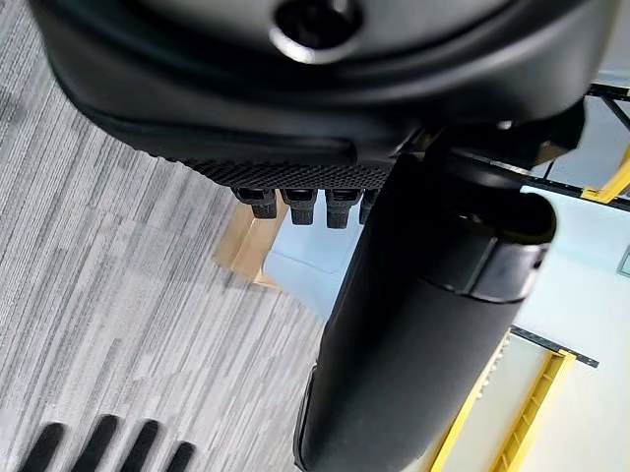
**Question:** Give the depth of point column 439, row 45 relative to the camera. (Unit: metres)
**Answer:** 0.048 m

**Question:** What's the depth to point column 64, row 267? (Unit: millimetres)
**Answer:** 606 mm

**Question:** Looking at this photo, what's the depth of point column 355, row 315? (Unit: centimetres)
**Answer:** 7.8 cm

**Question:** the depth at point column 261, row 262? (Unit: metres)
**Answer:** 0.831 m

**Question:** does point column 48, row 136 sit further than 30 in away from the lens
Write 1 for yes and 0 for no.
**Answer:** 0

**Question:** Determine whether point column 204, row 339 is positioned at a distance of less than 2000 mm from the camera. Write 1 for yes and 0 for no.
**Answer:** 1

